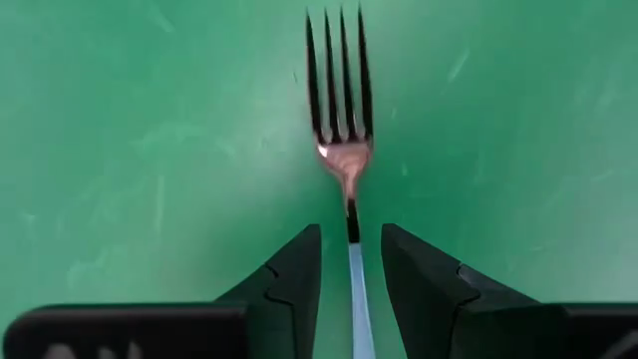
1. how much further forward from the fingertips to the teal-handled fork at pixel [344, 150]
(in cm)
About 2.1 cm.
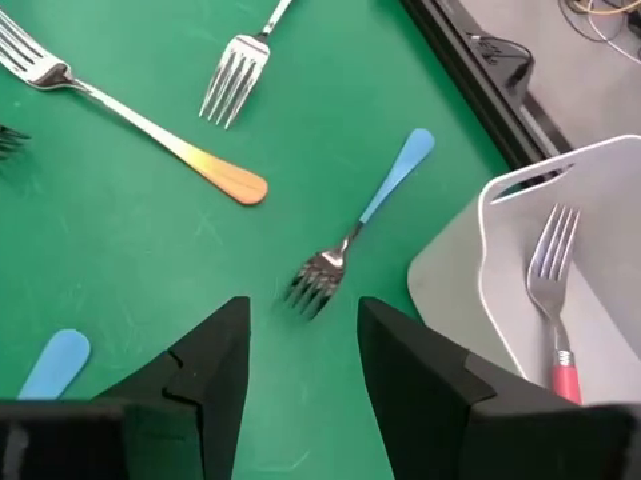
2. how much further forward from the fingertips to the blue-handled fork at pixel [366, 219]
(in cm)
About 16.2 cm.
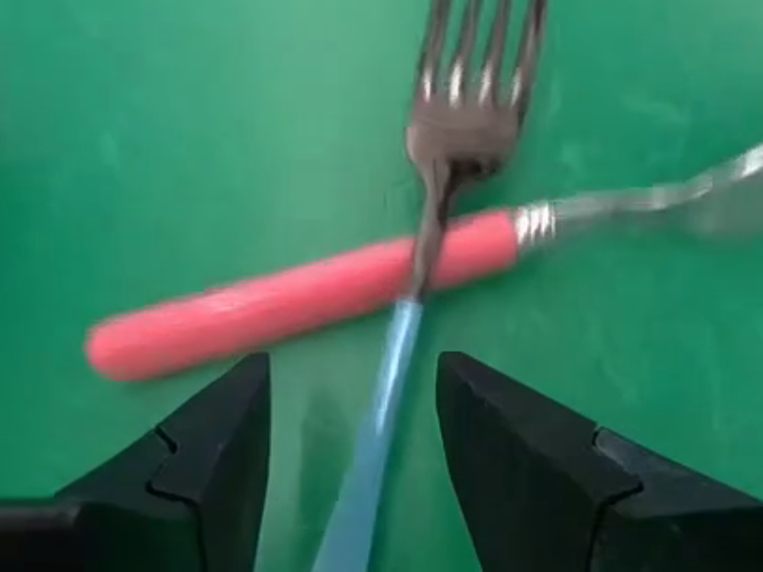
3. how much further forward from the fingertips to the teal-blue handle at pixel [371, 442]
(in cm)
About 1.3 cm.
